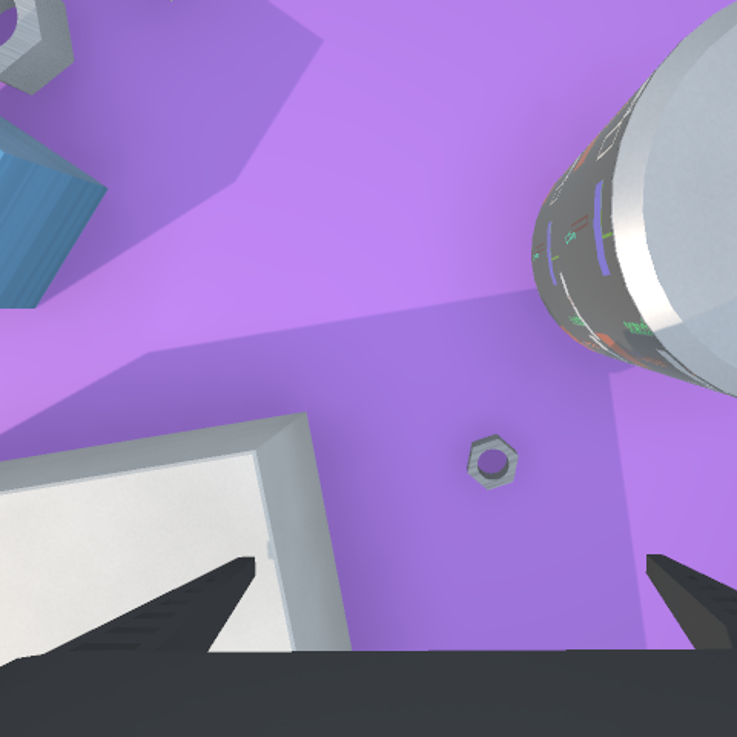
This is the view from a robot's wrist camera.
the nut at <25, 51> relative to gripper: 13.1 cm left / 14.5 cm up / 4.1 cm forward
the nut at <498, 476> relative to gripper: 1.7 cm right / 0.8 cm up / 5.7 cm forward
the box at <145, 541> relative to gripper: 8.0 cm left / 0.5 cm up / 0.3 cm forward
